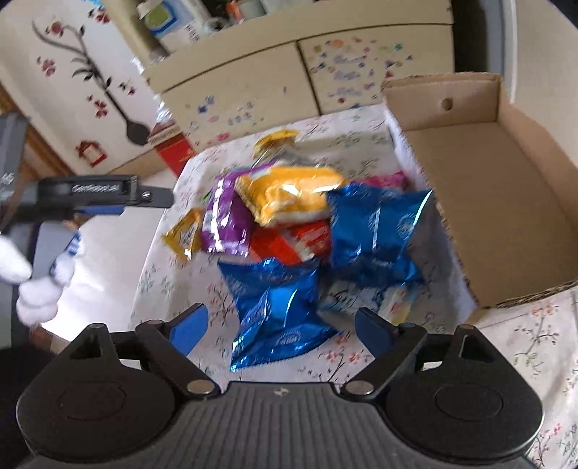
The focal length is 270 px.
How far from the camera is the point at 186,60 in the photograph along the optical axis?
13.73 inches

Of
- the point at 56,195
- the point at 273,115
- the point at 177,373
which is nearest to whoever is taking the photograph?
the point at 177,373

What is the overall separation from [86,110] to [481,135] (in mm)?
1321

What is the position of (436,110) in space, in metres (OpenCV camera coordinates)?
(0.208, -0.182, 0.281)

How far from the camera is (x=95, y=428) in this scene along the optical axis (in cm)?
3.5

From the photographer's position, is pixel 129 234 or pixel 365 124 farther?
pixel 129 234

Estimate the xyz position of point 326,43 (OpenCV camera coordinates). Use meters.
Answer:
(0.070, -0.315, 0.325)

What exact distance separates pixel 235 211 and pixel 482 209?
0.830ft

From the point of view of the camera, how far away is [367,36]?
0.305 m

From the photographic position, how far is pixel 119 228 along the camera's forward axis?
1.015 m

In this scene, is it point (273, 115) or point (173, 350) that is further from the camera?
point (273, 115)

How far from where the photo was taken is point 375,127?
362 mm

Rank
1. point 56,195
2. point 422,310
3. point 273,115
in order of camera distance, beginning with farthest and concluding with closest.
point 273,115, point 422,310, point 56,195

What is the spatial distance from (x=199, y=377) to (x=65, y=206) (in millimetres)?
165

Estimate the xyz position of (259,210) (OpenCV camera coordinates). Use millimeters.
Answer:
(-18, -31, 226)

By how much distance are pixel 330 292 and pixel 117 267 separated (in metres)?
0.916

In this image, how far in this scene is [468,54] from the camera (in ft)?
1.058

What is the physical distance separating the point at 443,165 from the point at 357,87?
220 millimetres

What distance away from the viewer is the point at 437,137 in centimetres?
28.8

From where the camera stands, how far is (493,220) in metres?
0.203

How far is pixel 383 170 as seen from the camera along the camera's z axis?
0.976 ft

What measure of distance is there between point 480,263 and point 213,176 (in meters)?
0.388

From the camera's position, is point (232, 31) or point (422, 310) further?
point (232, 31)
